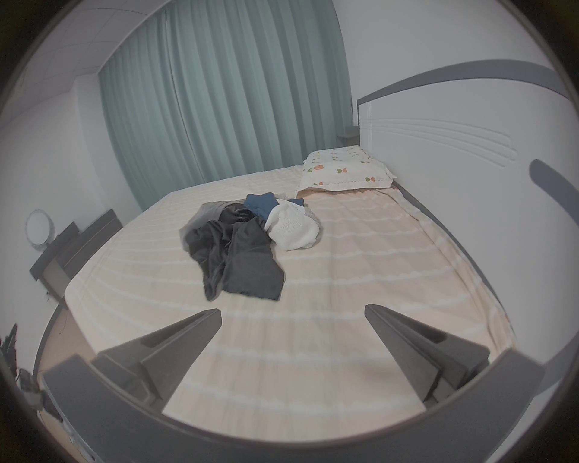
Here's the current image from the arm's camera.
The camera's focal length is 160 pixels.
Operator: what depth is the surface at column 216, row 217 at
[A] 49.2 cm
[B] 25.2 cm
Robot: [A] 49.2 cm
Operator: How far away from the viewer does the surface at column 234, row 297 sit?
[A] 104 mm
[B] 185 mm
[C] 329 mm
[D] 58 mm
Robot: [C] 329 mm
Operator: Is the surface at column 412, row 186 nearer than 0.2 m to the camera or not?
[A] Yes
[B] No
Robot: [B] No
